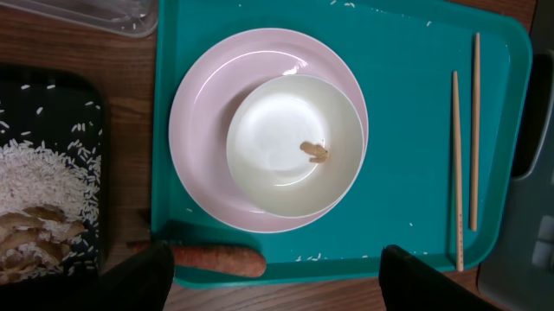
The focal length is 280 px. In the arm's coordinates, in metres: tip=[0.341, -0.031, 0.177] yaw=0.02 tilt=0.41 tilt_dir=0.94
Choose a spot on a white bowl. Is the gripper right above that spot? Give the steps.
White bowl: pixel (297, 111)
Where the gripper would land: (229, 171)
Error right in the picture: about 0.066 m
Error up in the picture: about 0.054 m
Picture right, in the arm's axes = (cos(yaw), sin(yaw)) = (cos(0.02), sin(0.02)) = (1.000, 0.020)
Picture up, in the arm's axes = (-sin(yaw), cos(yaw)) = (-0.020, 1.000)
Move = error right * picture right + error up * picture up = 0.066 * (1.000, 0.020) + 0.054 * (-0.020, 1.000) = (0.065, 0.055) m
Goal = tip + move = (0.341, -0.031) + (0.065, 0.055) = (0.406, 0.024) m
Length of the move = sqrt(0.065^2 + 0.055^2) = 0.085 m
Lined up (within 0.02 m)? 0.085 >= 0.02, so no
